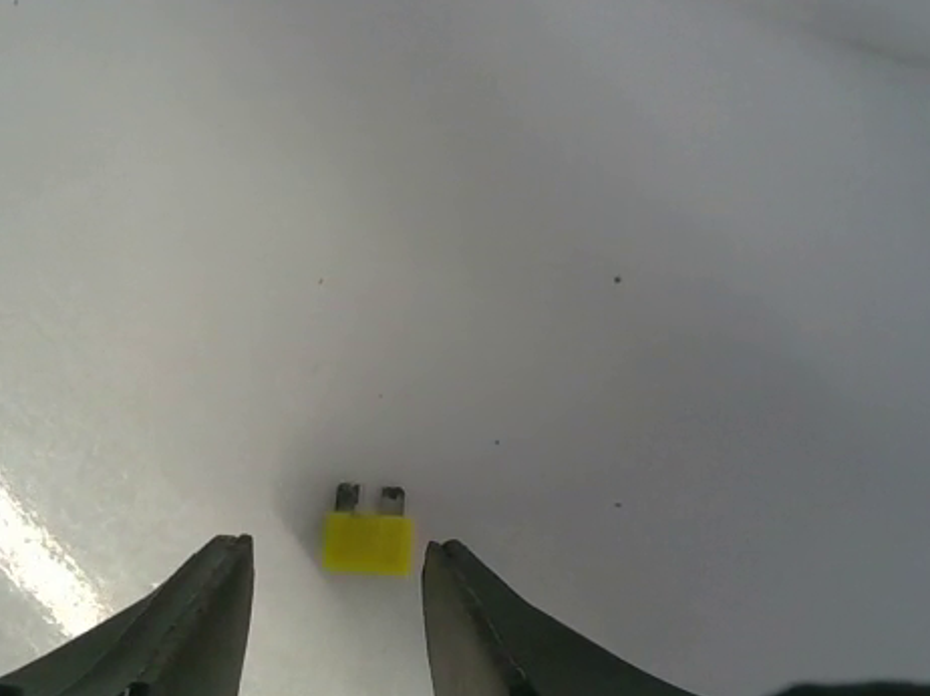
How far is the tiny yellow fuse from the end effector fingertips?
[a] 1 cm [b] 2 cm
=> [b]
